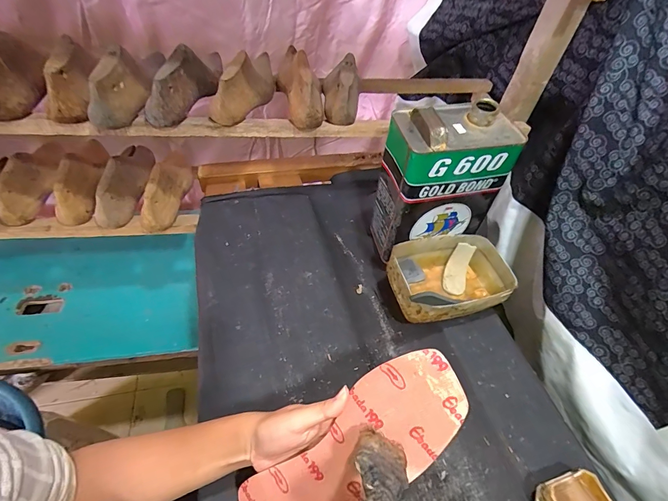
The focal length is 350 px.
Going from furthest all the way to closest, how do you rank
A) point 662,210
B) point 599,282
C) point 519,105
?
point 519,105, point 599,282, point 662,210

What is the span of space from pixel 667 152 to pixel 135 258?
104.8 centimetres

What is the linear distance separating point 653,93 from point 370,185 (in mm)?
459

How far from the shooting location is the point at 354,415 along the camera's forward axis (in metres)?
0.312

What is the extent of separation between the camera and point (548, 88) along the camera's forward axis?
63.8 centimetres

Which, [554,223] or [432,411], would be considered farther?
[554,223]

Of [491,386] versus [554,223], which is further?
[554,223]

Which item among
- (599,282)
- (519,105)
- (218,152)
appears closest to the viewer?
(599,282)

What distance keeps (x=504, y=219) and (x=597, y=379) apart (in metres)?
0.344

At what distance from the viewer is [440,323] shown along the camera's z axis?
1.806 feet

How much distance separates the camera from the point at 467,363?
51.0 centimetres

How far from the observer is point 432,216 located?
54.0cm

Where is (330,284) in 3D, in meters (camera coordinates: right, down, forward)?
(-0.005, 0.057, 0.581)

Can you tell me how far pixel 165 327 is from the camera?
77.8 cm

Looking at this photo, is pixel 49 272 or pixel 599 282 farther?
pixel 49 272

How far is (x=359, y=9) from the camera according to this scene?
0.898 m

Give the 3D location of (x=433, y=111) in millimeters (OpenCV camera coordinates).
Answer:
(143, -199, 503)

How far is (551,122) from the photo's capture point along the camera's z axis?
2.136 ft

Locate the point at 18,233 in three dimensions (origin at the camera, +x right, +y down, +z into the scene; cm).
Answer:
(-55.5, -3.1, 61.6)

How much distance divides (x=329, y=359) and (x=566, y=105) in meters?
0.601

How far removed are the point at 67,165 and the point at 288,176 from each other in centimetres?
40.8

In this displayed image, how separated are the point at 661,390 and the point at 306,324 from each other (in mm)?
522

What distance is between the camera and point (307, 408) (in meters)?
0.320
